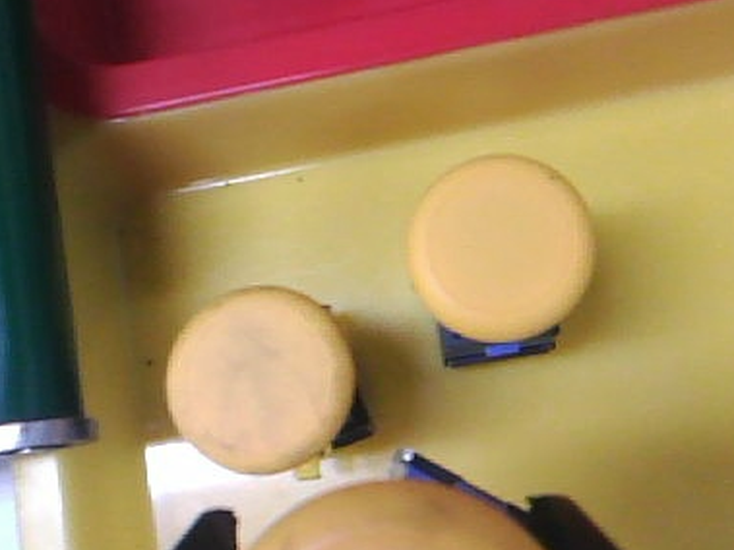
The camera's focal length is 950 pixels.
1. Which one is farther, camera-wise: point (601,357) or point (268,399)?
Point (601,357).
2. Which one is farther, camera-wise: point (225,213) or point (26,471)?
Point (225,213).
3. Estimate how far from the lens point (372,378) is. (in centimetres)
26.4 cm.
